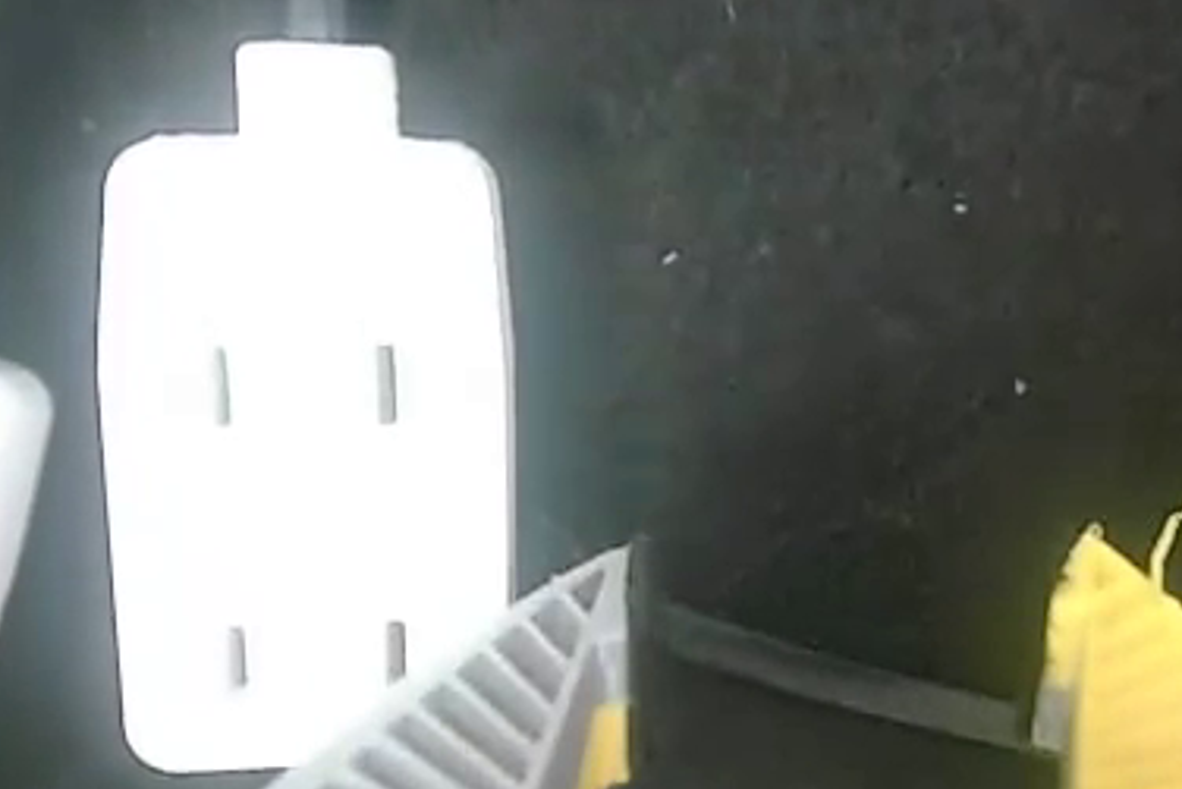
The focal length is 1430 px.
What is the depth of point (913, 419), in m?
0.14
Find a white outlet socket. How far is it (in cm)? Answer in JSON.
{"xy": [303, 419], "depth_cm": 11.9}
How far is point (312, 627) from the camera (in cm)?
12.1
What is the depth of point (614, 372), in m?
0.14
